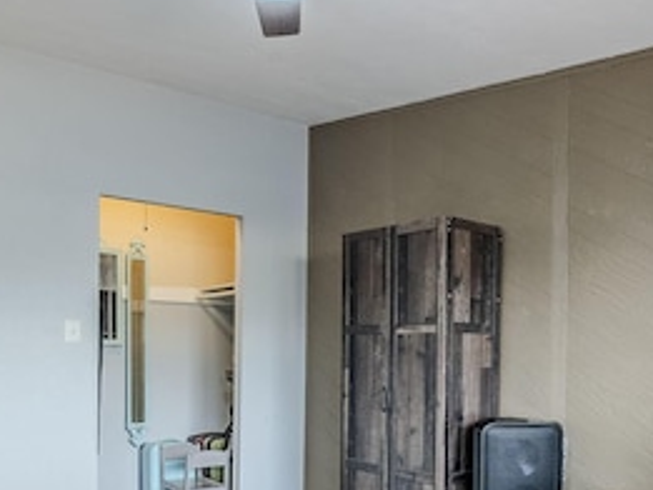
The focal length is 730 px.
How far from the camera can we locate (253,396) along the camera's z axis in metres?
4.73

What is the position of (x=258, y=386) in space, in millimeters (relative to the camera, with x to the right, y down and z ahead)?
(-427, 942, 4748)

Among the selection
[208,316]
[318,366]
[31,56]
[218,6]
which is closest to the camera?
[218,6]

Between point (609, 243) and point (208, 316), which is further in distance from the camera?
point (208, 316)

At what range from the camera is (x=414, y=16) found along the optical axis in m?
3.24

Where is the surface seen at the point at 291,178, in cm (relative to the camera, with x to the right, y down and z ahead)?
(-21, -42, 505)

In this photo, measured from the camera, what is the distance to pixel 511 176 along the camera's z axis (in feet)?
12.7

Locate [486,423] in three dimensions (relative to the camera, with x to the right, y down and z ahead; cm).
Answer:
(82, 91, 354)

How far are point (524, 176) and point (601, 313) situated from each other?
860mm

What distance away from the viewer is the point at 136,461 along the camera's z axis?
17.1 ft

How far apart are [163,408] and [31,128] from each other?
2.25m

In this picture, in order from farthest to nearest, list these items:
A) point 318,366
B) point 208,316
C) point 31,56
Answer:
point 208,316 > point 318,366 > point 31,56

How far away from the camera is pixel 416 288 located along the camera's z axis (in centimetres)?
367

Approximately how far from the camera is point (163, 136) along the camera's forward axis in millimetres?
4500

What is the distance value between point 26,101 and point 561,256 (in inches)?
113

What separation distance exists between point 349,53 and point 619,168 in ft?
4.66

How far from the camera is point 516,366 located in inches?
146

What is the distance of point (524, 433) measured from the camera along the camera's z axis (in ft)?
10.9

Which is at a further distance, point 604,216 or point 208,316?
point 208,316

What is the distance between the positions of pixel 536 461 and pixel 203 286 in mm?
3232

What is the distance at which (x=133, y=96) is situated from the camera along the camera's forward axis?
4410 millimetres

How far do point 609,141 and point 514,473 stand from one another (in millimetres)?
1664
